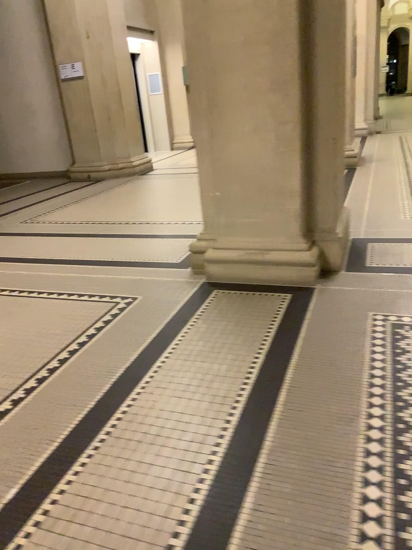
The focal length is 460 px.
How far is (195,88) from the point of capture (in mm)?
2752

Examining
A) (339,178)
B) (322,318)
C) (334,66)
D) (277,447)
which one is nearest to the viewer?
(277,447)

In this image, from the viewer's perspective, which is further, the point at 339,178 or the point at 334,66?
the point at 339,178

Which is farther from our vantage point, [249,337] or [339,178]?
[339,178]

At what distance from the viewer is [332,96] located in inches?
101

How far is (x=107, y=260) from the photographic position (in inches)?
141

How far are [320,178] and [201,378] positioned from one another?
1.45m

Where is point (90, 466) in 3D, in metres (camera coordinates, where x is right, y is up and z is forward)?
(-0.38, -0.66, 1.52)

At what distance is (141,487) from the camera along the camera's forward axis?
1.42 meters

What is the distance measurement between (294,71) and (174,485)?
7.04 feet

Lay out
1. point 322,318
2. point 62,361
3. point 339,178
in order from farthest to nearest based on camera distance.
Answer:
point 339,178 → point 322,318 → point 62,361

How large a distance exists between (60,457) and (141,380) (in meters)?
0.49

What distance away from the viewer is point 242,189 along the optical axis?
2.78 meters

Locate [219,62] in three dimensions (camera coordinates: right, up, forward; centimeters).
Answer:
(8, 116, 255)

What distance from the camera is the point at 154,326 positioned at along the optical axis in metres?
2.45

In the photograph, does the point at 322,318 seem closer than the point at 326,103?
Yes

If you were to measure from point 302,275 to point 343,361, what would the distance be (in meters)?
0.87

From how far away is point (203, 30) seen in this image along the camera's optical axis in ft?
8.43

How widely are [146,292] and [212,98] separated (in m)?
1.24

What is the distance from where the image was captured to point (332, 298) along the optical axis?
2551 millimetres

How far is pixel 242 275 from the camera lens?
2852 millimetres

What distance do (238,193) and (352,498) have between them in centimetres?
188

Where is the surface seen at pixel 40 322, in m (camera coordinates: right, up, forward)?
(-0.95, -0.31, 2.63)
